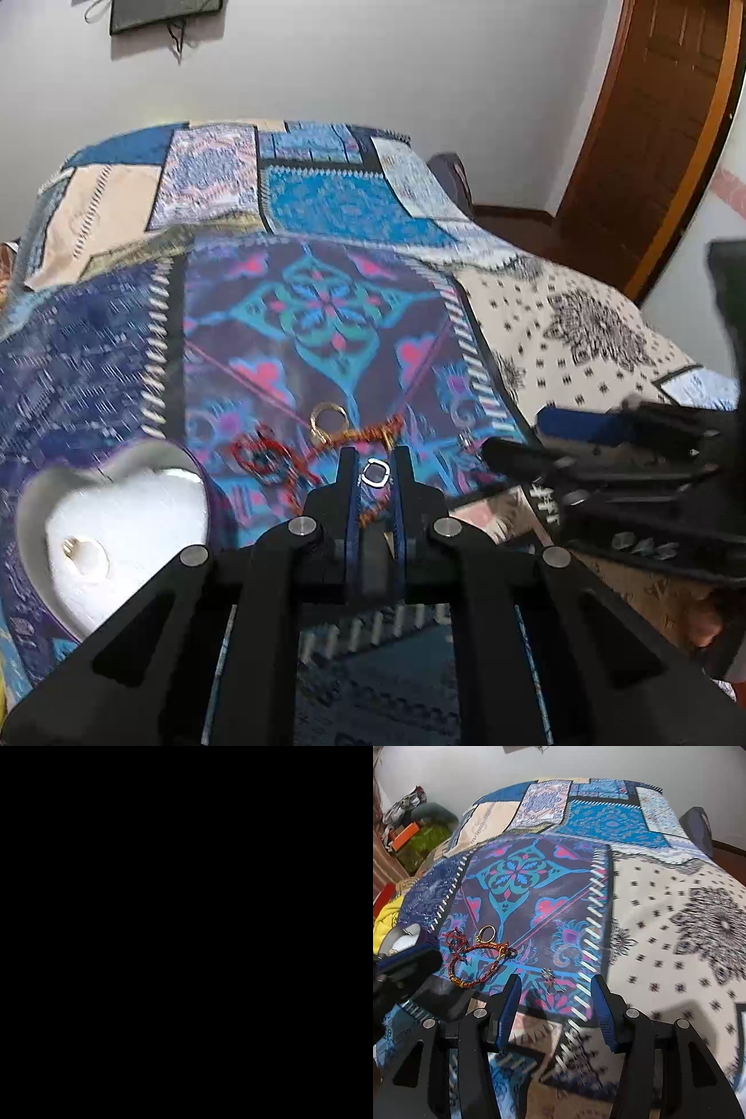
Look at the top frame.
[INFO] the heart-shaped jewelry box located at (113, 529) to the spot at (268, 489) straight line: 77 mm.
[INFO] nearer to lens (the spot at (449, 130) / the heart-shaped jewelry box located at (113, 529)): The heart-shaped jewelry box located at (113, 529).
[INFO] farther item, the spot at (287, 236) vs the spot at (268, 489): The spot at (287, 236).
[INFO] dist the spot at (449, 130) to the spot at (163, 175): 1359 mm.
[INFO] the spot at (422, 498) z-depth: 93 mm.
